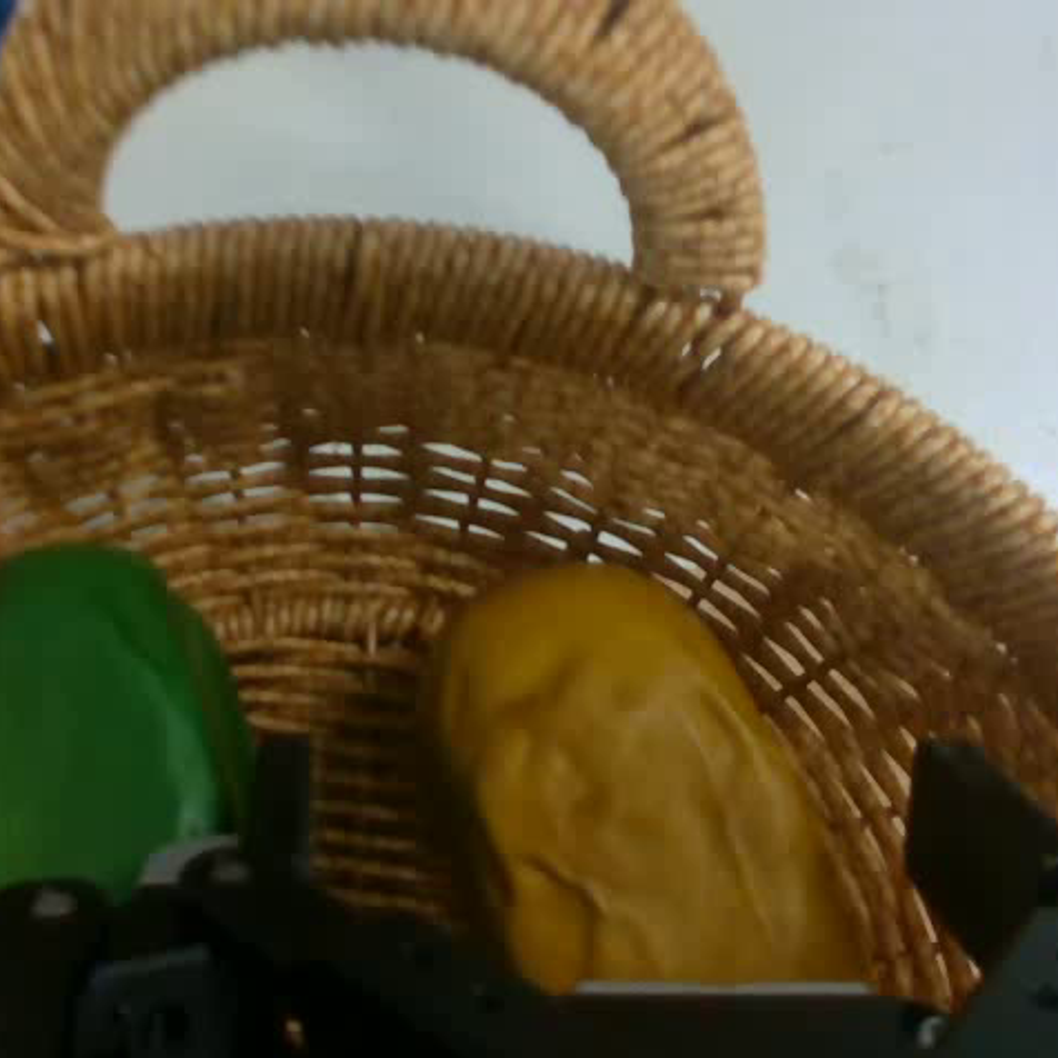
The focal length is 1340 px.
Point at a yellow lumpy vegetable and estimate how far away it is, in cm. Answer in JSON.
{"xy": [625, 767], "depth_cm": 18.7}
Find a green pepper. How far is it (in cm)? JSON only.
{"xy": [5, 759], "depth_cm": 18.4}
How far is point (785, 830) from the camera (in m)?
0.187
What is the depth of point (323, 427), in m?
0.228
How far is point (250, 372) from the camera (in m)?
0.217
